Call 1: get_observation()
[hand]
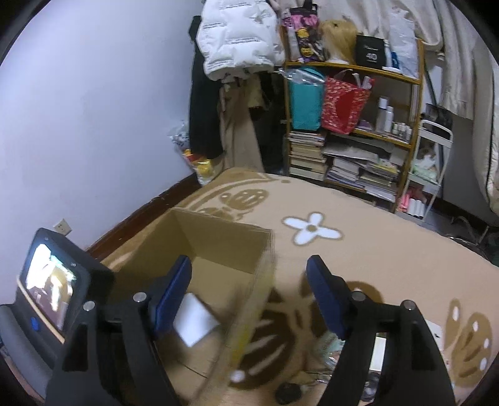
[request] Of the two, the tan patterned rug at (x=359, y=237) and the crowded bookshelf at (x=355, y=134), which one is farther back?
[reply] In terms of distance to the camera, between the tan patterned rug at (x=359, y=237) and the crowded bookshelf at (x=355, y=134) the larger belongs to the crowded bookshelf.
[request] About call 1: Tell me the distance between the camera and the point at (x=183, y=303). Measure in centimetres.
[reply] The distance from the camera to the point at (x=183, y=303) is 21.8 centimeters.
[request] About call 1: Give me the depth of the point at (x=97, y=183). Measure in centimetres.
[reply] The z-distance from the camera to the point at (x=97, y=183) is 80.0 centimeters.
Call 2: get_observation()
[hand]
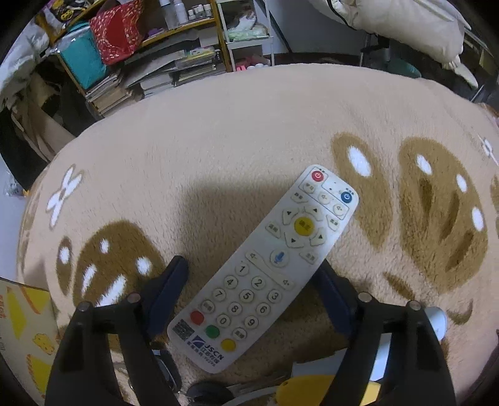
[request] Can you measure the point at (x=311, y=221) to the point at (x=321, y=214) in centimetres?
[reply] Taking depth into account, the point at (x=311, y=221) and the point at (x=321, y=214) are 0.8 centimeters apart.
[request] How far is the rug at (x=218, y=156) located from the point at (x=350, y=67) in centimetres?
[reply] The rug at (x=218, y=156) and the point at (x=350, y=67) sit about 26.6 centimeters from each other.
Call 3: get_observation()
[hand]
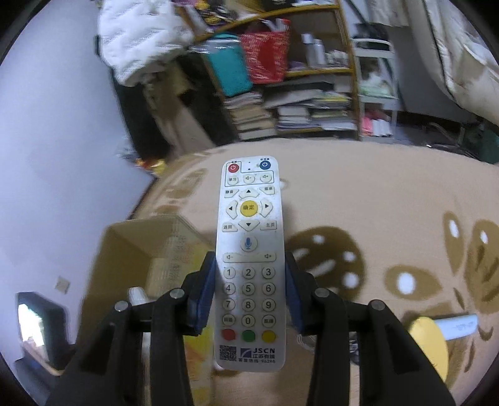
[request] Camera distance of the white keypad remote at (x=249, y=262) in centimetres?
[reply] Seen from the camera, the white keypad remote at (x=249, y=262) lies at a depth of 10.9 centimeters.
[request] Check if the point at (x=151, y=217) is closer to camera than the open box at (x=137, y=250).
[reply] Yep
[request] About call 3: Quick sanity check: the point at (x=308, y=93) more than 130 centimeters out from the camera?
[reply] Nope
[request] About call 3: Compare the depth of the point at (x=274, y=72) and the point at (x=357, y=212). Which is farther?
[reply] In terms of distance to the camera, between the point at (x=274, y=72) and the point at (x=357, y=212) the larger belongs to the point at (x=274, y=72).
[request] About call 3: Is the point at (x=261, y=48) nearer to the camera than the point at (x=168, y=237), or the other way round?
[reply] Comparing the point at (x=168, y=237) with the point at (x=261, y=48), the nearer to the camera is the point at (x=168, y=237).
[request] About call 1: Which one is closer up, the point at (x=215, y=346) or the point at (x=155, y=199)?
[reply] Of the point at (x=215, y=346) and the point at (x=155, y=199), the one in front from the camera's view is the point at (x=215, y=346).
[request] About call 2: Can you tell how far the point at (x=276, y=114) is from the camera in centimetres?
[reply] In camera coordinates, the point at (x=276, y=114) has a depth of 16.4 centimeters.
